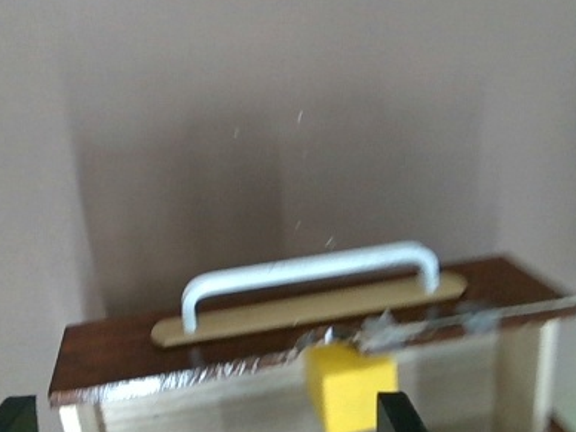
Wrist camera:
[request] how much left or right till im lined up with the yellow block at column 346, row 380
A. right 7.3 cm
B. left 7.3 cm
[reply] A
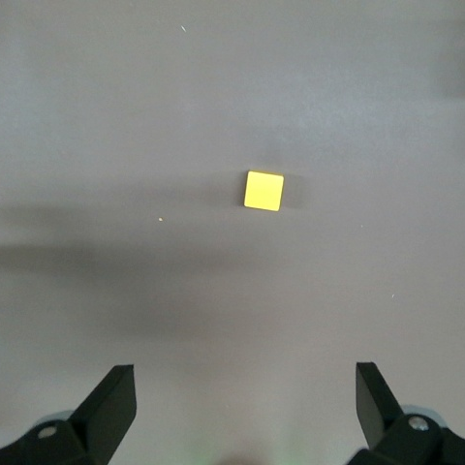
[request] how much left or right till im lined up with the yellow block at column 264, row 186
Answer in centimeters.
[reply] right 0.6 cm
